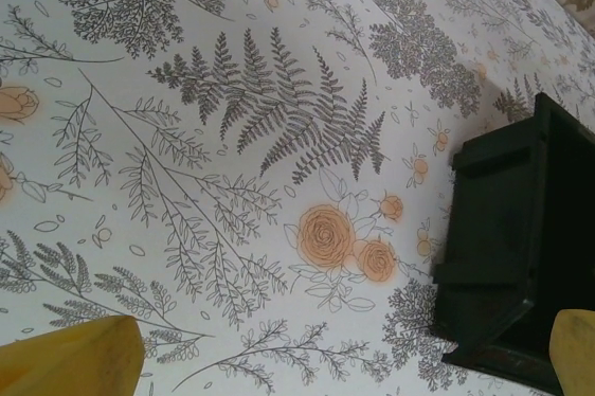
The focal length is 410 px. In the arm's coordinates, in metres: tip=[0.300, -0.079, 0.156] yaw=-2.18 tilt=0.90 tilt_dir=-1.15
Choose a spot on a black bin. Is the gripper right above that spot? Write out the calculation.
Black bin: at (498, 269)
Spot straight below the gripper: (196, 316)
Error right in the image: about 0.159 m
Error up in the image: about 0.023 m
Image right, in the arm's axes = (cos(yaw), sin(yaw)) = (cos(-2.18), sin(-2.18)) = (-0.572, -0.820)
Image up, in the arm's axes = (-sin(yaw), cos(yaw)) = (0.820, -0.572)
Move = error right * image right + error up * image up = 0.159 * (-0.572, -0.820) + 0.023 * (0.820, -0.572) = (-0.072, -0.144) m
Target = tip + move = (0.300, -0.079) + (-0.072, -0.144) = (0.228, -0.223) m
Length of the move = sqrt((-0.072)^2 + (-0.144)^2) = 0.161 m
Lined up (within 0.02 m)? 0.161 >= 0.02, so no
